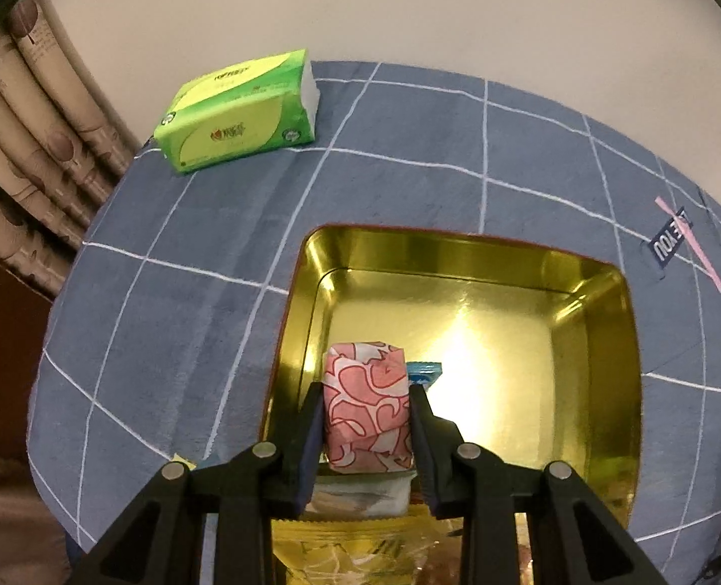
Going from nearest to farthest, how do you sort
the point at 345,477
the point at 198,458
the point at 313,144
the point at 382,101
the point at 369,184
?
1. the point at 345,477
2. the point at 198,458
3. the point at 369,184
4. the point at 313,144
5. the point at 382,101

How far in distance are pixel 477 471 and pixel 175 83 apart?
0.63m

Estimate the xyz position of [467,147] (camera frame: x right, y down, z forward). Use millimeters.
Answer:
(89, -124, 228)

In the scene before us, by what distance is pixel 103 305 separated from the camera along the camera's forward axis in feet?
0.65

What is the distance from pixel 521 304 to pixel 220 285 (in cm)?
19.5

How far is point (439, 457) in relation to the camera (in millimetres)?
73

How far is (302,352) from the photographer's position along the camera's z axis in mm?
151

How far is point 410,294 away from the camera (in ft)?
0.59

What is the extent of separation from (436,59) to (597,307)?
315 mm

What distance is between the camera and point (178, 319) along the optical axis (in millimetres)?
186

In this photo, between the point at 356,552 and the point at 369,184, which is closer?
the point at 356,552

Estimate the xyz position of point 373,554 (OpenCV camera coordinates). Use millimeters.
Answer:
(5, 108, 94)

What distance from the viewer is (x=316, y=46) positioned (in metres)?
0.30

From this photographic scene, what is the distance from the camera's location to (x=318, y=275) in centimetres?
16.8

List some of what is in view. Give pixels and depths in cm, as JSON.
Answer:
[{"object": "blue checked counter", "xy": [181, 324], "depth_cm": 18.4}, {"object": "pink-patterned snack", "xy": [366, 405], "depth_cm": 10.4}]

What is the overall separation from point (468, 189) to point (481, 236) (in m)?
0.09

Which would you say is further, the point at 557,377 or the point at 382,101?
the point at 382,101

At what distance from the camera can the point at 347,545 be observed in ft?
0.32
